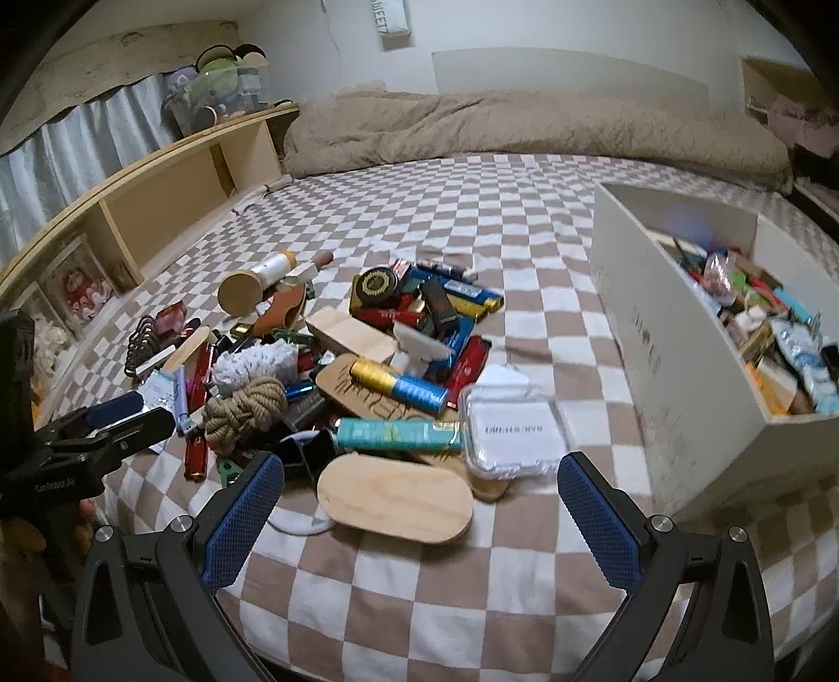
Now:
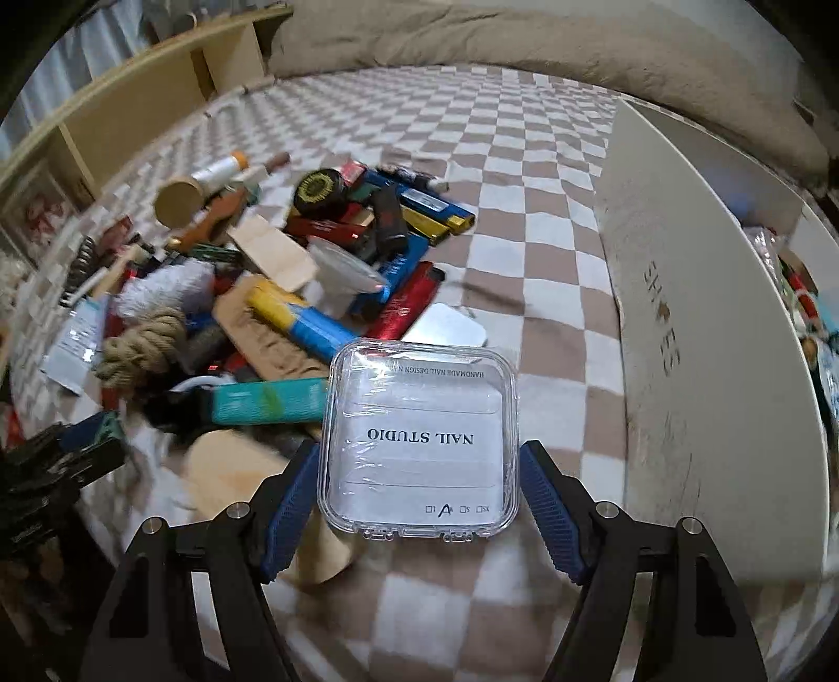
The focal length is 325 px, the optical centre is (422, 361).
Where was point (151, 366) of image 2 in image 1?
[257, 423]
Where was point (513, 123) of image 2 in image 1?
[514, 211]
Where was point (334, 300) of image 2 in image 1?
[417, 367]
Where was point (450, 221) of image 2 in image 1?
[486, 302]
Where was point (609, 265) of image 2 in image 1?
[607, 316]
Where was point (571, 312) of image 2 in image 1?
[586, 356]
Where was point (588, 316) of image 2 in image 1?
[598, 356]
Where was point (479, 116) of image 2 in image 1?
[485, 208]
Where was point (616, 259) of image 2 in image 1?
[612, 311]
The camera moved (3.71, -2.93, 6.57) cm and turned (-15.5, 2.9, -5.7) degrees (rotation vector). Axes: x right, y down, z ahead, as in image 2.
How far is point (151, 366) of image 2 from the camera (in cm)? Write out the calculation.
Match in image 1: (257, 423)
Lens distortion: too large to triangulate
Depth ≈ 15.7 cm
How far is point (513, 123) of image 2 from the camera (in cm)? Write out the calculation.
Match in image 1: (514, 211)
Lens distortion: too large to triangulate
Depth ≈ 35.4 cm
